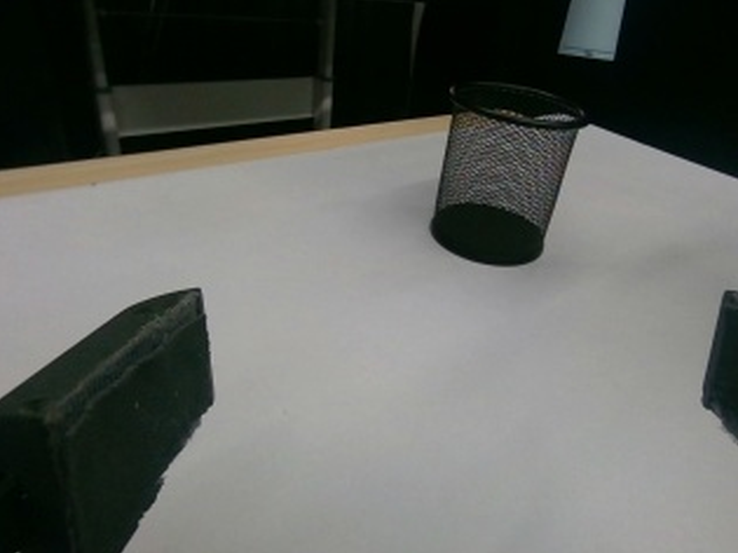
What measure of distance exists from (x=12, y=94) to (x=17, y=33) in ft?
0.460

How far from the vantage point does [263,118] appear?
1.961 metres

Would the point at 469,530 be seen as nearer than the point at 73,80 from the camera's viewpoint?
Yes

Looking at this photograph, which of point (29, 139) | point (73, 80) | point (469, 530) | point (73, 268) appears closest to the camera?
point (469, 530)

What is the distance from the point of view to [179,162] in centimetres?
47.2

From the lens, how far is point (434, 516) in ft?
0.605

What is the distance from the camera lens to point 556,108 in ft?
1.102

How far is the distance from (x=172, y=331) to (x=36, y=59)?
4.905 feet

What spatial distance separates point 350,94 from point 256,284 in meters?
1.937

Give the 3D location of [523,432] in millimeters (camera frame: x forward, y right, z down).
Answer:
(221, 69, 69)

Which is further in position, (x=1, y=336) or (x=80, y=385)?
(x=1, y=336)

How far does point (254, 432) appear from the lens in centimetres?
21.0

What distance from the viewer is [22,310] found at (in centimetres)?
25.8

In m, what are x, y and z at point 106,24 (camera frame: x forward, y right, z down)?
(1.520, -0.751, -0.725)

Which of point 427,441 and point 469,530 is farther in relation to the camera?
point 427,441

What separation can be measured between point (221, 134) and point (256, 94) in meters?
0.268

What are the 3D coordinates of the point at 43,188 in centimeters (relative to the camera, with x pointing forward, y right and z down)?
(39.7, -24.1, -6.5)

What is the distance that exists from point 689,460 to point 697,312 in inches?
5.38

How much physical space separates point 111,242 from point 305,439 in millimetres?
187

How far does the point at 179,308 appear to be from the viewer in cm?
7.8

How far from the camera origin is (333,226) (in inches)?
14.17

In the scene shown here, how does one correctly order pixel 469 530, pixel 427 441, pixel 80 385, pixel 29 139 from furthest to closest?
pixel 29 139 → pixel 427 441 → pixel 469 530 → pixel 80 385

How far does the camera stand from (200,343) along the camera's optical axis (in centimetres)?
8.3
